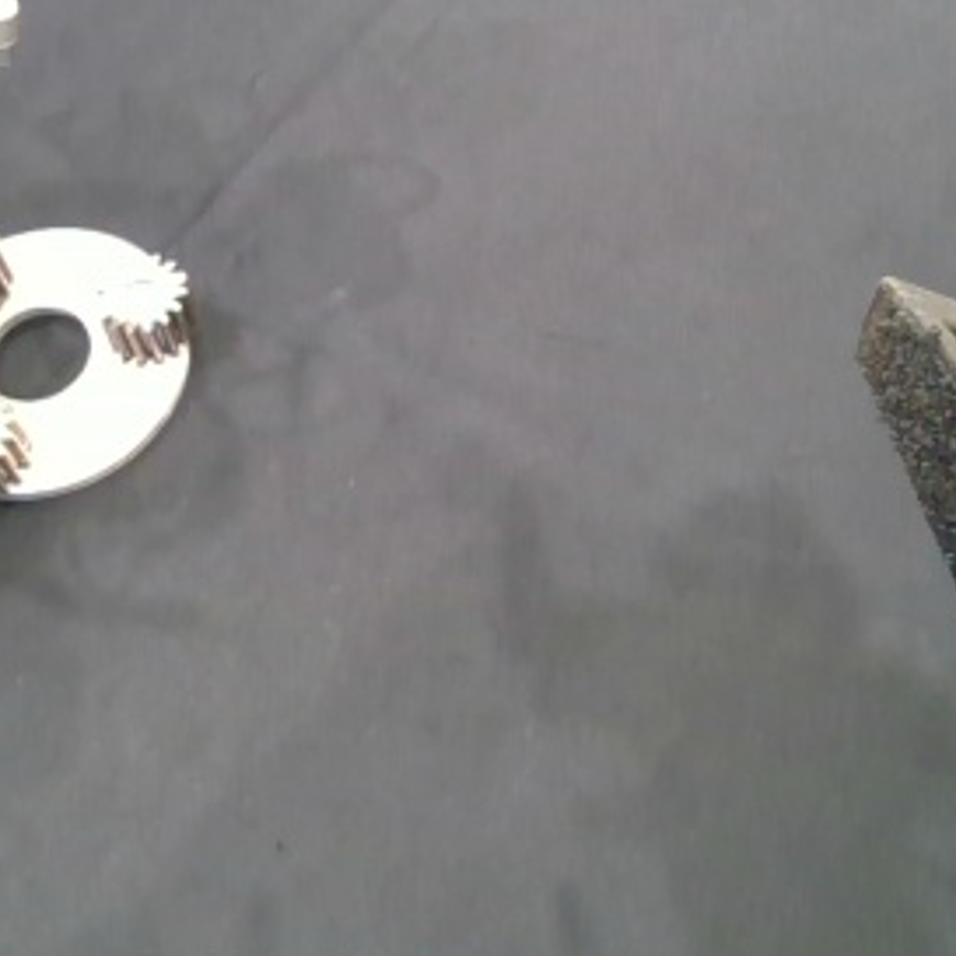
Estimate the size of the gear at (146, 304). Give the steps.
True span ≈ 4.3 cm
Edges: (142, 272), (155, 363)
Apparent span = sqrt((155 - 142)^2 + (363 - 272)^2) = 92 px
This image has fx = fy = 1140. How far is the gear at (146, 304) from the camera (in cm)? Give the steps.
Depth = focal length * true span / apparent span = 1140 * 4.3 / 92 = 53.3 cm
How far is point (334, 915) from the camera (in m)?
0.399
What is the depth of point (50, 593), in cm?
46.9
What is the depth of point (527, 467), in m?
0.478
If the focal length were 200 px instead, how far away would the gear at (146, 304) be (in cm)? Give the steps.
Depth = focal length * true span / apparent span = 200 * 4.3 / 92 = 9.3 cm
